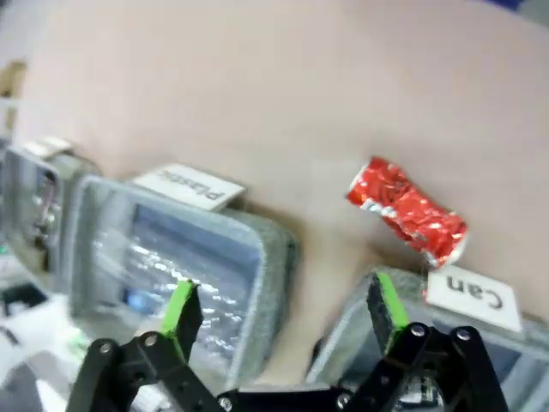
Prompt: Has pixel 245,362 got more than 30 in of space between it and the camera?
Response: no

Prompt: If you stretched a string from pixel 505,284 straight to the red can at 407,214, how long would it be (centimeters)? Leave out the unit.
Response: 15.2

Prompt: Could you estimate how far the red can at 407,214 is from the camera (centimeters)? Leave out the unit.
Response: 26.8

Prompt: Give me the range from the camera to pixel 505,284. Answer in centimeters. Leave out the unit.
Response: 26.9

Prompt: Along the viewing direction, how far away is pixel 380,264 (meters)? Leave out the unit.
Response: 0.320

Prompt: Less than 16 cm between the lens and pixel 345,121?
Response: no

